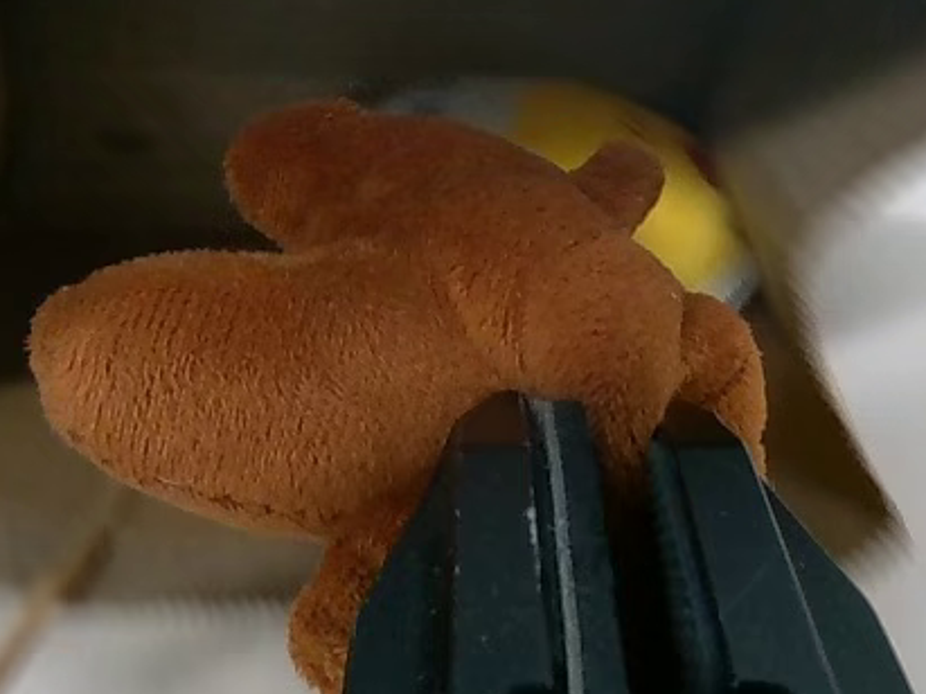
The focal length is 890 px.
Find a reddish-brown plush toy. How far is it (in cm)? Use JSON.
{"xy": [287, 390], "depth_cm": 9.7}
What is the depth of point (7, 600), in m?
0.186
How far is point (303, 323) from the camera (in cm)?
9.9
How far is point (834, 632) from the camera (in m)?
0.064
